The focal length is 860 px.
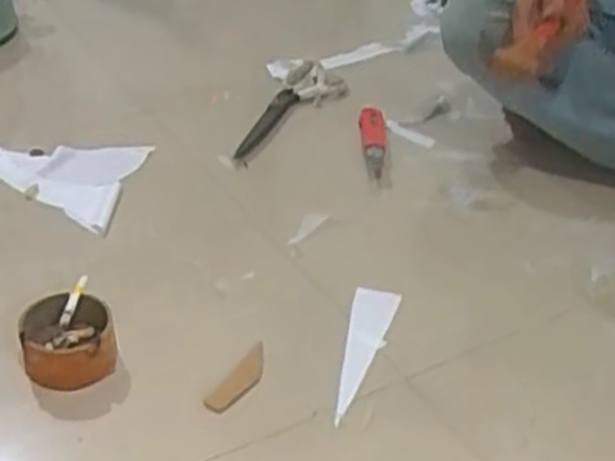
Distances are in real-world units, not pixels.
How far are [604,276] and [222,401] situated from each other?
0.450 m

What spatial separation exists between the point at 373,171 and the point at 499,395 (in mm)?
401

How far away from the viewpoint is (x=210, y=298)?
2.906 feet

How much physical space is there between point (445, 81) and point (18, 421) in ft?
2.786

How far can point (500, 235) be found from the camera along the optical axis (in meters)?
1.012

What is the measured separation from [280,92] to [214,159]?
209 mm

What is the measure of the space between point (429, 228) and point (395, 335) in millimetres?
210

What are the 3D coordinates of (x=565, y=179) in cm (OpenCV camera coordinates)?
(33.5, -6.6, 113.4)

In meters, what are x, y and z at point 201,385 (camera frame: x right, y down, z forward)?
(-0.095, 0.140, 0.777)

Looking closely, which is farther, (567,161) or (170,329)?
(567,161)

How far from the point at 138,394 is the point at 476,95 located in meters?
0.742

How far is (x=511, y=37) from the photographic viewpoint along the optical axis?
962mm

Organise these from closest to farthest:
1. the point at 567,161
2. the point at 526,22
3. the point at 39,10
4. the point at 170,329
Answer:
the point at 170,329
the point at 526,22
the point at 567,161
the point at 39,10

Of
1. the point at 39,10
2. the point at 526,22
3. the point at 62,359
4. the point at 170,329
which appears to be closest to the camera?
the point at 62,359

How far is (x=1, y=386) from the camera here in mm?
783

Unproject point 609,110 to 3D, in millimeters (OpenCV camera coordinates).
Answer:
(367, -146, 1062)

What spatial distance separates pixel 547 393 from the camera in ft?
2.581

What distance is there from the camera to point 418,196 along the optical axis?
1.087 m

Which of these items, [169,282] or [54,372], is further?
[169,282]

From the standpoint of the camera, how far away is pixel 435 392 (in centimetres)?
78.9

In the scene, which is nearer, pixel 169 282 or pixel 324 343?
pixel 324 343

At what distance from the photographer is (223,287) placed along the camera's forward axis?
899 millimetres

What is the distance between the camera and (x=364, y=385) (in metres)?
0.784
